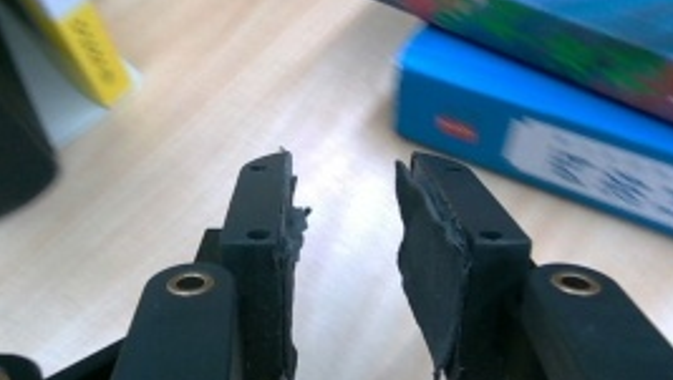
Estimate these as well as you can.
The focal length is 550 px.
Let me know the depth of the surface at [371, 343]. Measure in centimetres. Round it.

Roughly 14 cm

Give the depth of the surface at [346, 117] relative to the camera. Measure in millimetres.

Roughly 183 mm

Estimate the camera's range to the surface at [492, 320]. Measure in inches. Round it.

Roughly 3 in

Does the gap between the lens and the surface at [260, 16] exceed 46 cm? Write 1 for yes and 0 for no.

0

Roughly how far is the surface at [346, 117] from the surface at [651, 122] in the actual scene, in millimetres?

Roughly 88 mm

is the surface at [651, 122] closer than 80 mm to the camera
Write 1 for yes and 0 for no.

0

